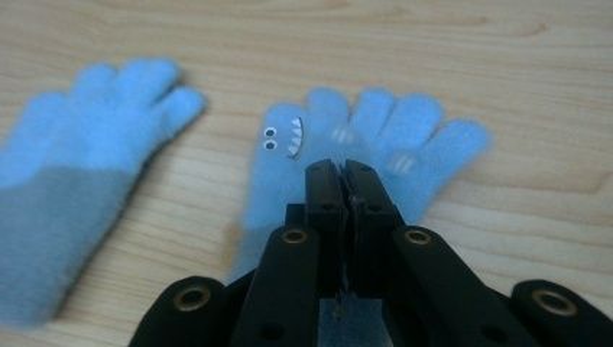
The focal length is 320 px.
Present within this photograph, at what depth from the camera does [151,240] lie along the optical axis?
0.427ft

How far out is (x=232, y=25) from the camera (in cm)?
19.1

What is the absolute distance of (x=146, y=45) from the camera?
0.18 meters

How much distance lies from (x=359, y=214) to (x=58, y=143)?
13.9cm

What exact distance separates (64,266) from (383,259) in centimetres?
11.3

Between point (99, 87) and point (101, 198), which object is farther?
point (99, 87)

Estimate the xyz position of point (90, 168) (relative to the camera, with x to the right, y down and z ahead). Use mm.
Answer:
(-89, -2, 129)

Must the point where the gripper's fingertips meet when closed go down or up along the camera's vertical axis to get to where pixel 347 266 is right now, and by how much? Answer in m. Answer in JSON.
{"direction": "down", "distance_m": 0.018}

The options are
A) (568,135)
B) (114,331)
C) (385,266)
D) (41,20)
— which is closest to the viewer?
(385,266)

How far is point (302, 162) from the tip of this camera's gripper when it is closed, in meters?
0.02

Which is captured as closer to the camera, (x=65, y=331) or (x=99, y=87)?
(x=65, y=331)

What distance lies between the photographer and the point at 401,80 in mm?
167

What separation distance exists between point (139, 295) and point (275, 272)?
0.288 ft

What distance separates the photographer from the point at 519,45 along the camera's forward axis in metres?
0.18

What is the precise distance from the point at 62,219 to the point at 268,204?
7.8 centimetres

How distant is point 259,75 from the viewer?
171mm

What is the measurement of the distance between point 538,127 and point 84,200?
0.671 ft

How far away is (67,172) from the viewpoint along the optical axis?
12.8 cm

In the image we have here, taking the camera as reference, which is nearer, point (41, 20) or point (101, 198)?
point (101, 198)

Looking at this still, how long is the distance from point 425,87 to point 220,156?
0.11 meters

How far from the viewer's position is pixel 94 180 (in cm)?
12.6

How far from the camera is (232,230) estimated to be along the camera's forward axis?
129 millimetres

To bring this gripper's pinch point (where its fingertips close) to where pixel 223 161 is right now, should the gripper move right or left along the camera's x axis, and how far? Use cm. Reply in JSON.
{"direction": "left", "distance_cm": 4.7}

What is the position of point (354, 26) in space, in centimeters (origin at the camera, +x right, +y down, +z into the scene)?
(2.9, -8.8, 18.7)

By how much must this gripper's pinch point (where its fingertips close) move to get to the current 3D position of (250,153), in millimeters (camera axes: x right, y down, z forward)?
(-35, -15, 34)

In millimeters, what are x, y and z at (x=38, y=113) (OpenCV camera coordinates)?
(-132, -29, 154)

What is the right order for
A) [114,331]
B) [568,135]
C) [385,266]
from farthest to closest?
[568,135] > [114,331] > [385,266]
